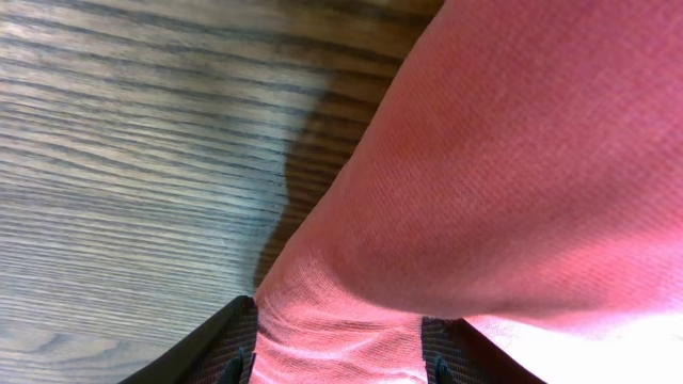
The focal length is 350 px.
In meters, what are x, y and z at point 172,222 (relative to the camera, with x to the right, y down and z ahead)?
(-0.059, 0.010, 0.120)

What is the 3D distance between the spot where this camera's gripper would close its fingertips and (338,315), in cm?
1.2

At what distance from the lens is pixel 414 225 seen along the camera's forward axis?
8.3cm

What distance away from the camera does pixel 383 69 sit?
0.087 m

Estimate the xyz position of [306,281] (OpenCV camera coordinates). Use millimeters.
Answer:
(-10, 25, 100)

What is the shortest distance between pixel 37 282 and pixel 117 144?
90mm

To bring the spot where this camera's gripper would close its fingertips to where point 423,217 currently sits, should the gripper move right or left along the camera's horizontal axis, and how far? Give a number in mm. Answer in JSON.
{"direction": "right", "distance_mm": 20}

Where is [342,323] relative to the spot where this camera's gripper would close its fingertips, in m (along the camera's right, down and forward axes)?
(0.001, 0.009, 0.017)

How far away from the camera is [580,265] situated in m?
0.080

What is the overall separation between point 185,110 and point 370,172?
55 mm

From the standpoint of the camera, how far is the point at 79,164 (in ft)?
0.358

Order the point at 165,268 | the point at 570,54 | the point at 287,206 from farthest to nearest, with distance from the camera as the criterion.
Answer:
the point at 165,268
the point at 287,206
the point at 570,54

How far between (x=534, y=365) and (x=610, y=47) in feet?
0.381

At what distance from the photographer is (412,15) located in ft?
0.259

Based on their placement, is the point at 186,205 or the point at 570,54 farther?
the point at 186,205

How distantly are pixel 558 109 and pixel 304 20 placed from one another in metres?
0.058

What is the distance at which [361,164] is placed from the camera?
87mm

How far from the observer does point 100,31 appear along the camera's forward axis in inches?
3.37

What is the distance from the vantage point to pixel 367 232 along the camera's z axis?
0.286ft

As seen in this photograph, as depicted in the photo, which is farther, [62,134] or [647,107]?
[62,134]

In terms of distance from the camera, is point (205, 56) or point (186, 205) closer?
point (205, 56)

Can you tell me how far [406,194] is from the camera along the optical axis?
0.081m

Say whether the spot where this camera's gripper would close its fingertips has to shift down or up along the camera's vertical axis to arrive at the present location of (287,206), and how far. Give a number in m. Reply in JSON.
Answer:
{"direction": "up", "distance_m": 0.029}

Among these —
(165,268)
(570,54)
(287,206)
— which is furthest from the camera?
(165,268)

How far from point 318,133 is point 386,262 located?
4.0cm

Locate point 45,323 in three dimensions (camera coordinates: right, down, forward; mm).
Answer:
(-141, 62, 163)
